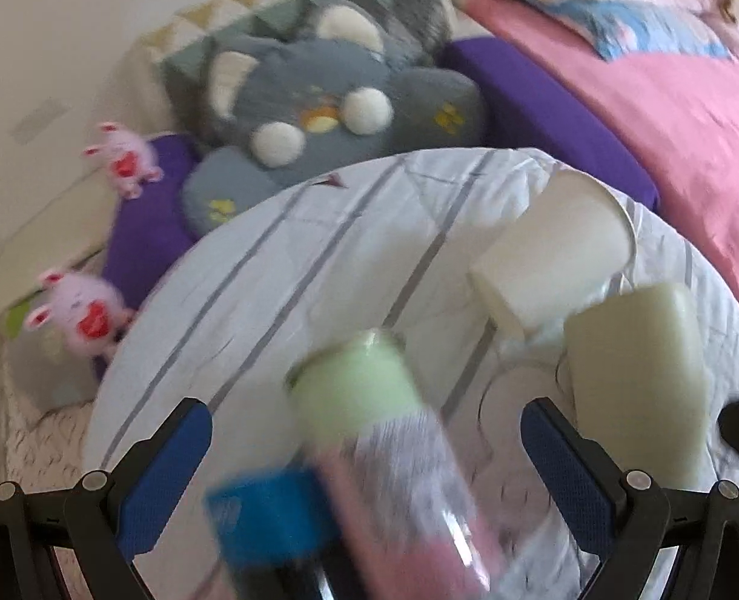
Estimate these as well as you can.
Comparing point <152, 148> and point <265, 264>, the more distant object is point <152, 148>.
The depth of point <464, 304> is 23.1 cm.
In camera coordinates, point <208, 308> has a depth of 27.1 cm.
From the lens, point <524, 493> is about 17.2 cm away.
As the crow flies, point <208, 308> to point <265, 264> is 5.6 cm.
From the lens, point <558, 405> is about 18.9 cm away.
